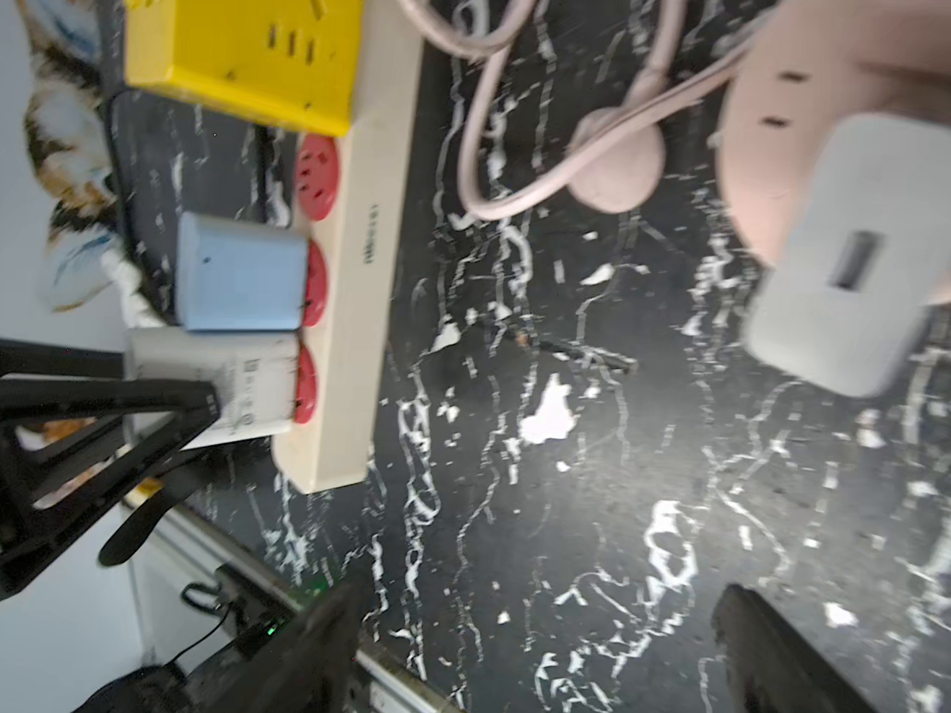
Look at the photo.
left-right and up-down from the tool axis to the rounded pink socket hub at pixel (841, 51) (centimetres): right: 9.0 and up: 9.5
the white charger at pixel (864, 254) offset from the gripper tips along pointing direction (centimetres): 3.9
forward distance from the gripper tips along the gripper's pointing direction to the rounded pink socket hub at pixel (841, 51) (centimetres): 10.5
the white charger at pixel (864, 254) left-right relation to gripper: right
